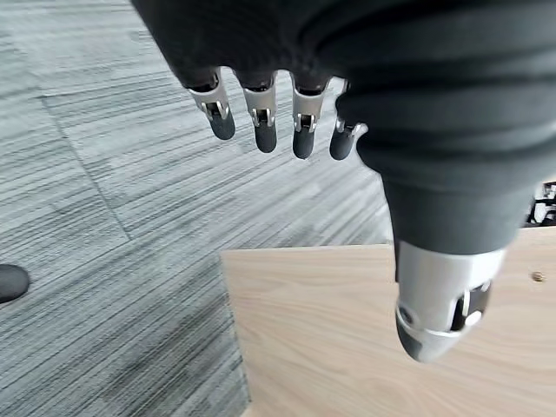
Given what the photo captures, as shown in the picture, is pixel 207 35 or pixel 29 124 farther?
pixel 29 124

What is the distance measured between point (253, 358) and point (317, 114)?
626 millimetres

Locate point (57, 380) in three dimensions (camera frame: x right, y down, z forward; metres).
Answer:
(-0.414, 0.285, 0.496)

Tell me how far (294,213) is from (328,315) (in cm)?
50.0

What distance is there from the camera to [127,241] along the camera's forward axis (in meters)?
0.587

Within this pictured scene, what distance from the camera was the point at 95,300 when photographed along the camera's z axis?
21.37 inches

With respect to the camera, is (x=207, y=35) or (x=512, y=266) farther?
(x=512, y=266)

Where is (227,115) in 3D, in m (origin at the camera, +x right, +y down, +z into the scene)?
(-0.031, -0.060, 0.150)

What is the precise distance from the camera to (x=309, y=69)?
0.070 meters

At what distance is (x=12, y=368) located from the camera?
459 mm

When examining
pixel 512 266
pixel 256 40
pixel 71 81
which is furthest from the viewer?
pixel 71 81

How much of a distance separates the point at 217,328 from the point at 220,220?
27.9cm

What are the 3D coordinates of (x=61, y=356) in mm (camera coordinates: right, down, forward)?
(-411, 245, 503)

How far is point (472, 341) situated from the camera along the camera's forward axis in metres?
0.272

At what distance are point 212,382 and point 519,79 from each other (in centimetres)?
78.8

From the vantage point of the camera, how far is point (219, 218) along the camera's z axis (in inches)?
28.52

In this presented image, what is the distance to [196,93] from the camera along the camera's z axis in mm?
127

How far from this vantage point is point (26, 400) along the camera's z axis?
1.528ft

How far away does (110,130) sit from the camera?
583 mm

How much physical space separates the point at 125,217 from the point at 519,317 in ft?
2.152

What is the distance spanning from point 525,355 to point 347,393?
0.259 m

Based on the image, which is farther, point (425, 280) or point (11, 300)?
point (11, 300)

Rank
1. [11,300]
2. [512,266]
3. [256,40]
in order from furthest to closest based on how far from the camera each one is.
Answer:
[11,300] → [512,266] → [256,40]
